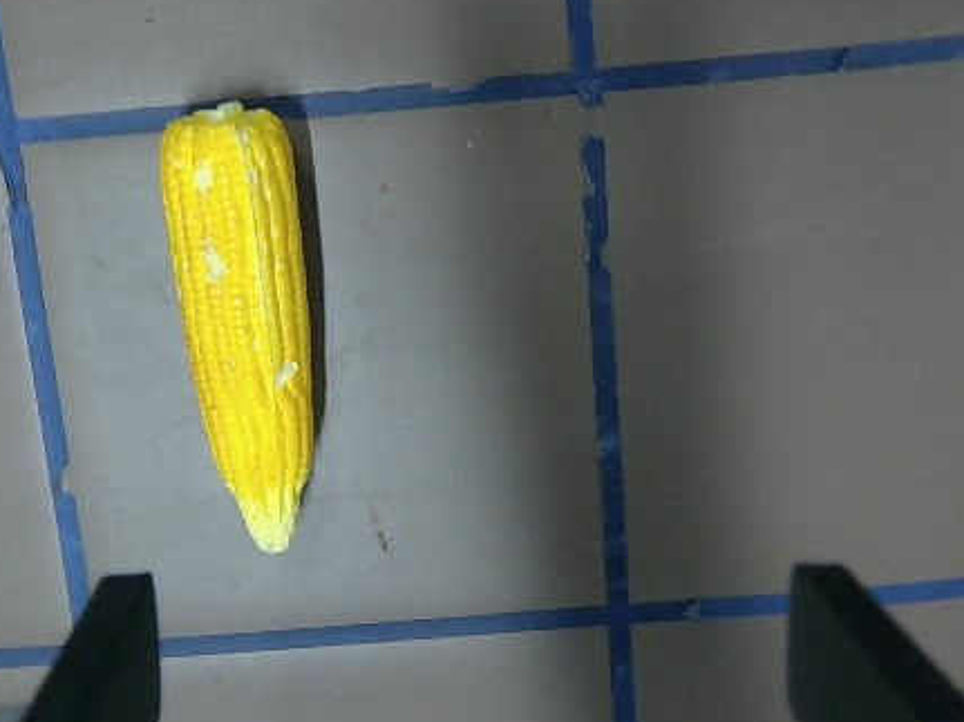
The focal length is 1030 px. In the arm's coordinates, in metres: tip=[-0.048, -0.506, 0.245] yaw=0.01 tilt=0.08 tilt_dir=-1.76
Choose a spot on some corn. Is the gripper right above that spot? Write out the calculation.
Corn: at (227, 162)
Going straight down, the gripper lands at: (424, 244)
Gap right in the picture ≈ -0.072 m
Gap up in the picture ≈ 0.041 m
Picture right, in the arm's axes = (cos(yaw), sin(yaw)) = (cos(0.01), sin(0.01)) = (1.000, 0.010)
Picture up, in the arm's axes = (-sin(yaw), cos(yaw)) = (-0.010, 1.000)
Move = gap right × picture right + gap up × picture up = -0.072 × (1.000, 0.010) + 0.041 × (-0.010, 1.000) = (-0.072, 0.040) m
Target = tip + move = (-0.048, -0.506) + (-0.072, 0.040) = (-0.120, -0.466) m
Distance to move = √((-0.072)² + 0.040²) = 0.082 m
Lined up (within 0.02 m)? 0.082 ≥ 0.02, so no
